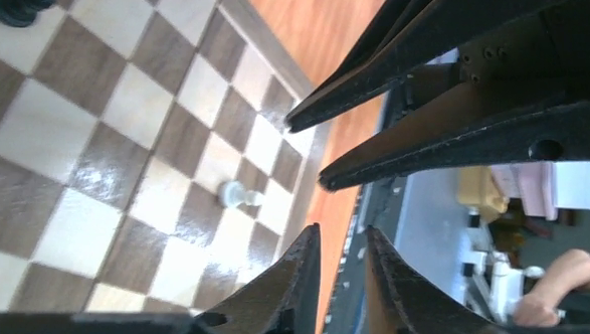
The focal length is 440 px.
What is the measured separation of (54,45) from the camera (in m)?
0.180

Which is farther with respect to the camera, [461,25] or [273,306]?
[461,25]

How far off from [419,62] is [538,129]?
0.131ft

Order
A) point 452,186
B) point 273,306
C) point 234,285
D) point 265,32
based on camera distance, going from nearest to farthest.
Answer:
point 273,306
point 234,285
point 265,32
point 452,186

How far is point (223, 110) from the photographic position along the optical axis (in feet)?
0.838

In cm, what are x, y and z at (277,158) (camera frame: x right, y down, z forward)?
(-1.1, -0.6, 30.0)

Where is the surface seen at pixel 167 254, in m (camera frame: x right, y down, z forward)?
(-0.063, 0.044, 0.224)

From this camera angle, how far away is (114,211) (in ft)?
0.656

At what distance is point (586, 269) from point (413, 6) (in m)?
1.110

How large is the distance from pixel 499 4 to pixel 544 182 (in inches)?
29.26

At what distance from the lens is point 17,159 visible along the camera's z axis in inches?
6.66

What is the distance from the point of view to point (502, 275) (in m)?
1.081

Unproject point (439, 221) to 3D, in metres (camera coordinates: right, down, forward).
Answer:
(0.247, 0.093, 0.714)

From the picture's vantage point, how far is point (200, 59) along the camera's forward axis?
0.241 m

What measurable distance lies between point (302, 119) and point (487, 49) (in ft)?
0.230

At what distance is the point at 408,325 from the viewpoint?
6.8 centimetres

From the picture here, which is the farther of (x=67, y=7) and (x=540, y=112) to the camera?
(x=67, y=7)

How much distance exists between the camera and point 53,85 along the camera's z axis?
0.589 feet

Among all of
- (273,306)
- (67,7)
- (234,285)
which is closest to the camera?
(273,306)

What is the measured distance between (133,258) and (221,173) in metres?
0.069

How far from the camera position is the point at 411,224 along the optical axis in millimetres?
594

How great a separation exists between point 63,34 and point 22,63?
20 mm

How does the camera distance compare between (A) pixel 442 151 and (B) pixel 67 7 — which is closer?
(A) pixel 442 151
